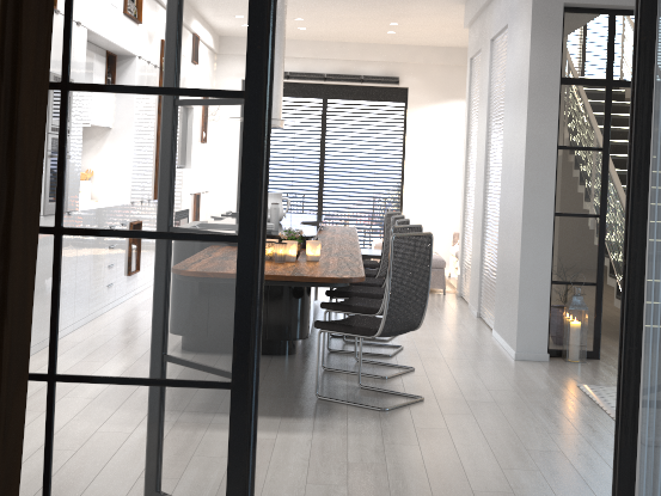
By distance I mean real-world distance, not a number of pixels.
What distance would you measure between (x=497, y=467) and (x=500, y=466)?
0.03 meters

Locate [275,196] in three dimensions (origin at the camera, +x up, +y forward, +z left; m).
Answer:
(0.45, 9.26, 0.48)

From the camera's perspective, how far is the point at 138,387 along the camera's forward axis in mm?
3834

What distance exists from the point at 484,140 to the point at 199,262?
22.5 feet

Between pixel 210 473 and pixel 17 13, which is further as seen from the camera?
pixel 210 473

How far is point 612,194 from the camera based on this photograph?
980 cm

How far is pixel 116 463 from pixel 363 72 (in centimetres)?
1284

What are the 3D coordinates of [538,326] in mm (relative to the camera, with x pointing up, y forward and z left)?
(-591, 7991, -1566)

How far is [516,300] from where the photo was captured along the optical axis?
8039 mm

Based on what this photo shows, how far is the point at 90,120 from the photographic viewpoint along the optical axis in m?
3.77

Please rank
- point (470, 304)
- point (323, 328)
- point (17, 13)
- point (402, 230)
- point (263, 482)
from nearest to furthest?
point (17, 13), point (263, 482), point (323, 328), point (402, 230), point (470, 304)

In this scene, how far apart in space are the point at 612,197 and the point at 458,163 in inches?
257

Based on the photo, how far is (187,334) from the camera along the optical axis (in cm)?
382

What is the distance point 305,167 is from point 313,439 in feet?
37.6

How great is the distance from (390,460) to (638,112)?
7.12ft

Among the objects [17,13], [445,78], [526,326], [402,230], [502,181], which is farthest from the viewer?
[445,78]

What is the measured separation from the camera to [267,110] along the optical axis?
373cm

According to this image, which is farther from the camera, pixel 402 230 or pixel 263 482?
pixel 402 230

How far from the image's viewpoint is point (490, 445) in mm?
5451

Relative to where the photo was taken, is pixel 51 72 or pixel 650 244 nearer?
pixel 650 244

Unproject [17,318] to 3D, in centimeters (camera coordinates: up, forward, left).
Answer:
(-22, 340, 99)

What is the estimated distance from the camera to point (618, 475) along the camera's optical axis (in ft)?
12.5

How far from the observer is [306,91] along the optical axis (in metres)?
16.3
